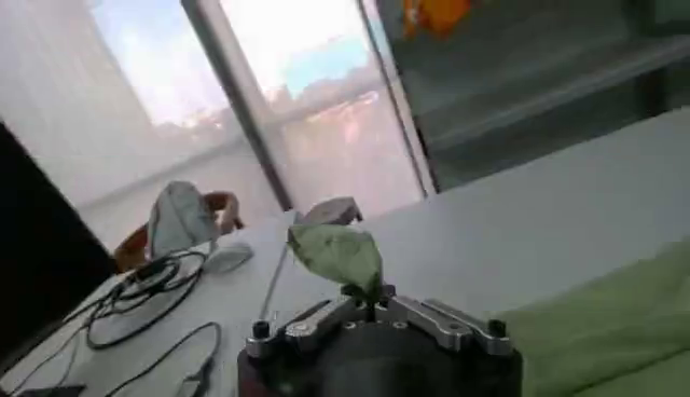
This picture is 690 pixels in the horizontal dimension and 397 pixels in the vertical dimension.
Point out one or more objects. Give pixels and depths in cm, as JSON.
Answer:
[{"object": "shirt", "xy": [604, 323], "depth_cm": 29.9}]

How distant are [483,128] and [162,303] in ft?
3.273

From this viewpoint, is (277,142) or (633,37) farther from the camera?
(277,142)

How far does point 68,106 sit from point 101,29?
0.423 metres

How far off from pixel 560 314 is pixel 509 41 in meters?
1.336

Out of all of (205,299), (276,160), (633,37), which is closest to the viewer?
(205,299)

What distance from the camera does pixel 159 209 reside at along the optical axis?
1532 mm

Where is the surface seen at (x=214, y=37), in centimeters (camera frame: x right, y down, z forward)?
(-59.5, -74.7, 159.2)

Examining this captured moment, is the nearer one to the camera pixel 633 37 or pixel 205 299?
pixel 205 299

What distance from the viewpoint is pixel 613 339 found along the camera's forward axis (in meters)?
0.283

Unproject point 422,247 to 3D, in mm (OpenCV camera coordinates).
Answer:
(109, 64, 513)

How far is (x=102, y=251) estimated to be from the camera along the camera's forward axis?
68.4cm

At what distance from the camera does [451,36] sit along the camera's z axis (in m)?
1.356

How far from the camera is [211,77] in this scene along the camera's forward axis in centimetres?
166.9

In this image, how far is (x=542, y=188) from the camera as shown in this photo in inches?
20.81

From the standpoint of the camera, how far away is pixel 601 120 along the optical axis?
1.439 metres

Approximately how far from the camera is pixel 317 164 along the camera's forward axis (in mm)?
1800

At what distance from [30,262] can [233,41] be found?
1.317m
